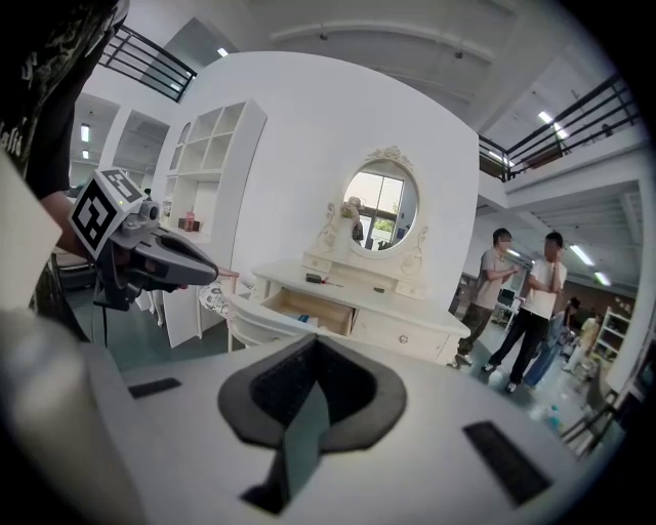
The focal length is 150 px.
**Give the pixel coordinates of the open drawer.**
(306, 305)

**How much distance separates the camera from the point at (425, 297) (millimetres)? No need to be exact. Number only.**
763

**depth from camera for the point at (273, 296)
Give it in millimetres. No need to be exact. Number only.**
569

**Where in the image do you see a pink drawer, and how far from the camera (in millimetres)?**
Not in the image.

